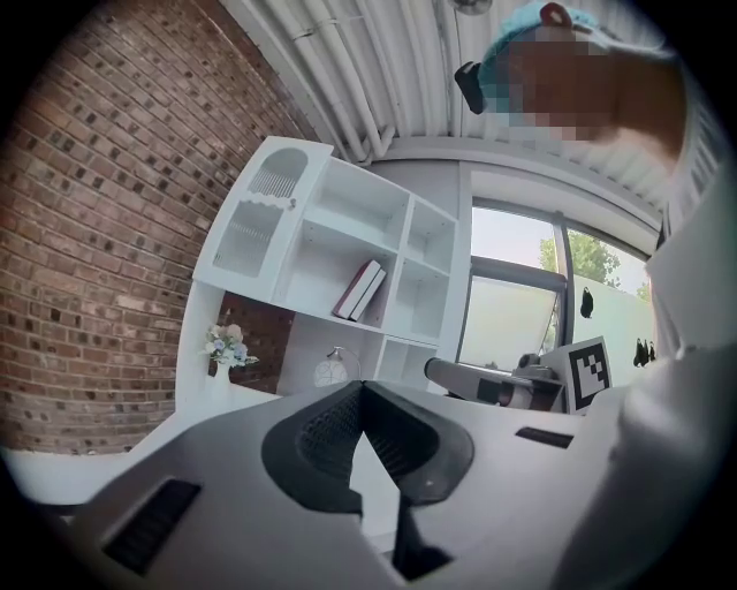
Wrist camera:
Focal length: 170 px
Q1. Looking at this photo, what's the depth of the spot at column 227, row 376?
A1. 57.9 cm.

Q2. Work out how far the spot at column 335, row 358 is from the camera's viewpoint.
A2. 66.0 cm.

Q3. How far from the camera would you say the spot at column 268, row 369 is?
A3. 109.3 cm.

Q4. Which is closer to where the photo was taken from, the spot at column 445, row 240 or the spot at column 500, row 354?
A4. The spot at column 445, row 240.

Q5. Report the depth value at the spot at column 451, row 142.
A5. 108.3 cm.

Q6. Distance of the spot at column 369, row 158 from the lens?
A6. 122.3 cm.

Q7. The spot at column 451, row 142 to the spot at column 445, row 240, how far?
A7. 104.0 cm.

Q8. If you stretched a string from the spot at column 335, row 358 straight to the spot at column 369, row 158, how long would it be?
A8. 149.0 cm.

